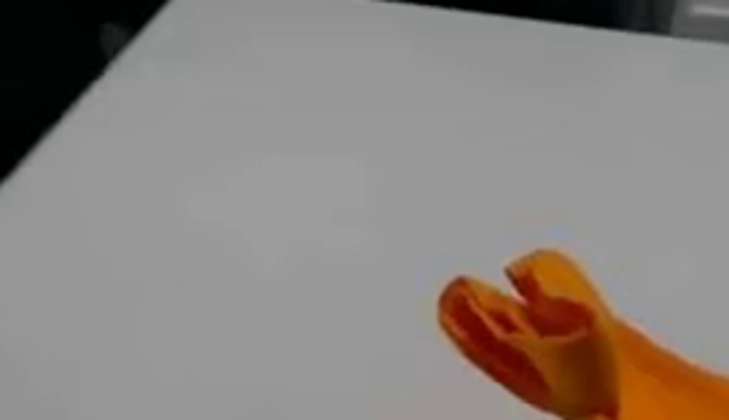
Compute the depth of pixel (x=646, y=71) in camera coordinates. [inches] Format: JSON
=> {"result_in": 22.1}
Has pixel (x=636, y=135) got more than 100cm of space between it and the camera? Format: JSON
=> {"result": false}
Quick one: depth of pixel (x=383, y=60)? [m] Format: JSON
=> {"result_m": 0.558}
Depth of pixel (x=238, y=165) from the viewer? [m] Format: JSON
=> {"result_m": 0.450}
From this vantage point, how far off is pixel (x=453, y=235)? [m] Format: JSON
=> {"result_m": 0.405}
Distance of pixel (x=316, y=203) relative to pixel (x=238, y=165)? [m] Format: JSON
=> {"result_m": 0.049}
